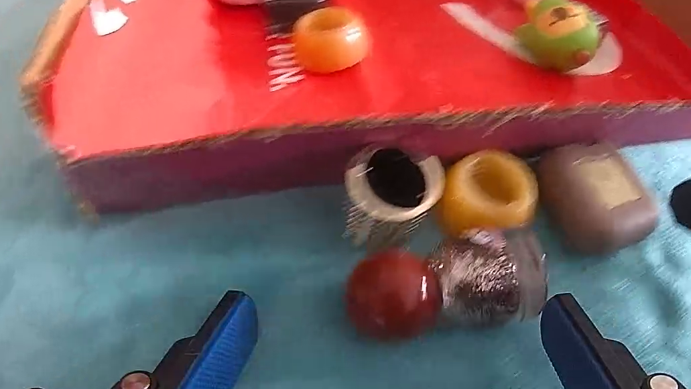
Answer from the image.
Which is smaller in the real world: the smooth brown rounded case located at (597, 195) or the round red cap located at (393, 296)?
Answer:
The round red cap
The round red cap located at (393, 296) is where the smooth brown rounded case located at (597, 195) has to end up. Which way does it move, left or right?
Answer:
Left
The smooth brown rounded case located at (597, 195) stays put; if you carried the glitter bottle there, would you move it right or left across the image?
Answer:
Right
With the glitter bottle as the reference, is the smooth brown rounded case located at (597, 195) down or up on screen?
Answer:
Up
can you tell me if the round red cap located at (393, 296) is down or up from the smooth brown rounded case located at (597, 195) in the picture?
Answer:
Down
